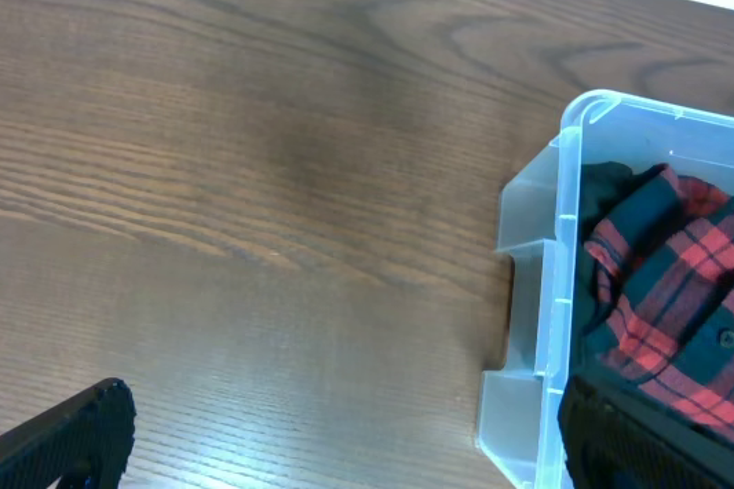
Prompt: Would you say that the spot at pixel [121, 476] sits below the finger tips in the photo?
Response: Yes

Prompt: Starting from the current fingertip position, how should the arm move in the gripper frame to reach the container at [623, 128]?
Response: Right by 19.6 centimeters, up by 0.9 centimeters, forward by 23.6 centimeters

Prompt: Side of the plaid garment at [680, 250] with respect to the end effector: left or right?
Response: Right

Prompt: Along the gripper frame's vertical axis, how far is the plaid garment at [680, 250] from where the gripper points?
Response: Down by 6.2 centimeters

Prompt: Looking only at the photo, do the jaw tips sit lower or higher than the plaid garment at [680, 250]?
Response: Lower

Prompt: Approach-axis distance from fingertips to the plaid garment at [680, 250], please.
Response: 19.3 centimeters

